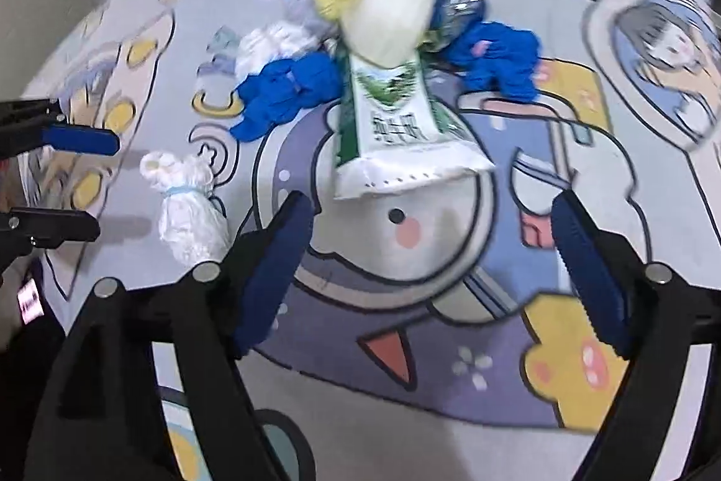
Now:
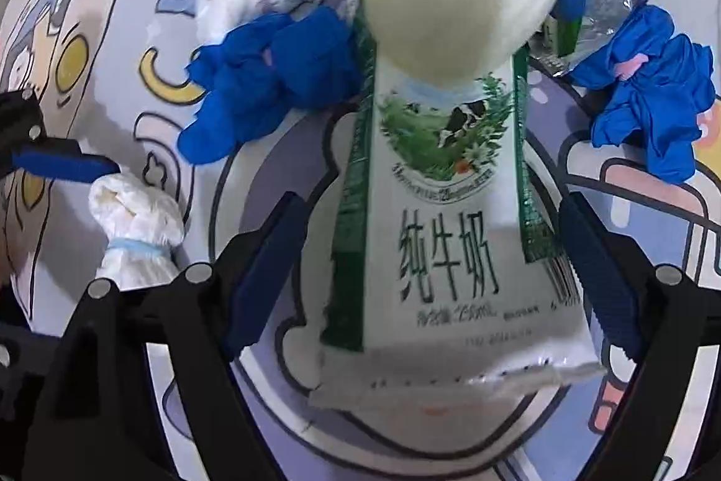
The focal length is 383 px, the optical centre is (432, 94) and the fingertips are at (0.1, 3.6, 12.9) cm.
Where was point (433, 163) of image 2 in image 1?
[384, 99]
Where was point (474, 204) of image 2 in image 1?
[407, 110]
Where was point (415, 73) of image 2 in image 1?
[370, 61]
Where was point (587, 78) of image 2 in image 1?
[457, 59]
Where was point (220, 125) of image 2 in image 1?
[261, 114]
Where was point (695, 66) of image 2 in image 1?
[518, 39]
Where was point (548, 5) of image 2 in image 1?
[425, 23]
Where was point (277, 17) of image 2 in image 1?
[292, 57]
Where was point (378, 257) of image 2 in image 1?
[362, 125]
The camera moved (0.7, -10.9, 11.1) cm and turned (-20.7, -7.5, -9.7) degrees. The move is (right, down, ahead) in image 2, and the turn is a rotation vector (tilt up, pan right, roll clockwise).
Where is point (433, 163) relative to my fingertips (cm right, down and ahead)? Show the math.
Same point in image 1: (384, 99)
Lens distortion: small
Without the rotation = (384, 99) rotated by (20.7, 7.5, 9.7) degrees = (445, -49)
Shift in y = -49 − 163 = -212 px
Pixels from centre = -49 − 94 = -143 px
Depth = (focal length × move down − pixels from centre × move ahead) ÷ shift = (383 × (-10.9) − (-143) × 11.1) ÷ (-212) = (-4174.7 − (-1587.3)) ÷ (-212) = -2587.4 ÷ (-212) = 12.2 cm
Right of the camera = (x − centre x) × depth ÷ focal length = (433 − 432) × 12.2 ÷ 383 = 0.0 cm
Down from the camera = (y − centre y) × depth ÷ focal length = (163 − 94) × 12.2 ÷ 383 = 2.2 cm
From the fingertips = (right, down, depth) − fingertips = (0.0, 2.2, 12.2) − (0.1, 3.6, 12.9) = (-0.1, -1.4, -0.7) cm
Between the fingers? maybe
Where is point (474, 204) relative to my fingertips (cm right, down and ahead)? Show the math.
Same point in image 1: (407, 110)
Lens distortion: small
Without the rotation = (407, 110) rotated by (20.7, 7.5, 9.7) degrees = (467, -33)
Shift in y = -33 − 204 = -237 px
Pixels from centre = -33 − 94 = -127 px
Depth = (focal length × move down − pixels from centre × move ahead) ÷ shift = (383 × (-10.9) − (-127) × 11.1) ÷ (-237) = (-4174.7 − (-1409.7)) ÷ (-237) = -2765 ÷ (-237) = 11.7 cm
Right of the camera = (x − centre x) × depth ÷ focal length = (474 − 432) × 11.7 ÷ 383 = 1.3 cm
Down from the camera = (y − centre y) × depth ÷ focal length = (204 − 94) × 11.7 ÷ 383 = 3.4 cm
From the fingertips = (right, down, depth) − fingertips = (1.3, 3.4, 11.7) − (0.1, 3.6, 12.9) = (1.2, -0.2, -1.2) cm
Between the fingers? yes
